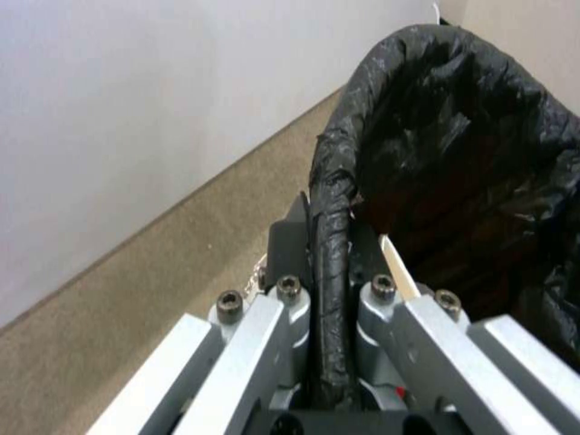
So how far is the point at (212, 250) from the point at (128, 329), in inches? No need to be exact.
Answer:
The distance is about 7 inches.
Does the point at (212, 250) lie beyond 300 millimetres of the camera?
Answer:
yes
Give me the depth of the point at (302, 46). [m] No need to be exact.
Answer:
It's roughly 0.63 metres from the lens.
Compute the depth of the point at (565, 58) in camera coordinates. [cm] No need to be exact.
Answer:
The point at (565, 58) sits about 103 centimetres away.
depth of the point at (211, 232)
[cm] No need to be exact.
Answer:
58 centimetres.
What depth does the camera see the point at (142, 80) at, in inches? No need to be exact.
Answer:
Roughly 15 inches from the viewpoint.
